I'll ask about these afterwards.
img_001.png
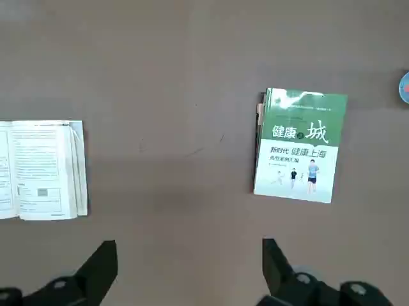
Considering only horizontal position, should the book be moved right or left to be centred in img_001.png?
left
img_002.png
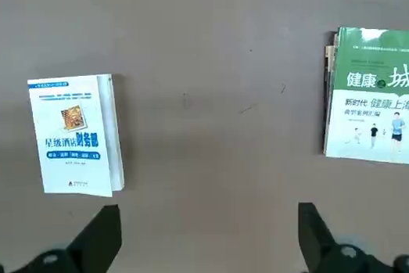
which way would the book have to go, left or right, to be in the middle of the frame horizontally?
right
